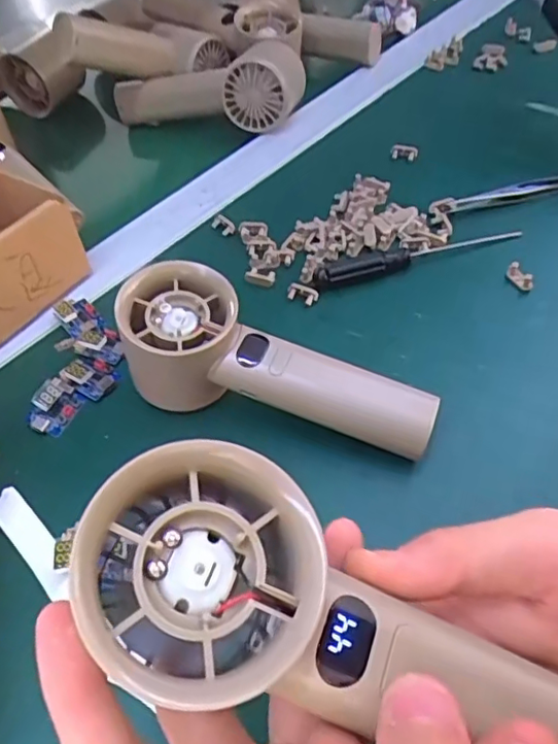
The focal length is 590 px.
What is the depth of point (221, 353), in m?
0.26
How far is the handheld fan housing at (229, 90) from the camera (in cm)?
49.1
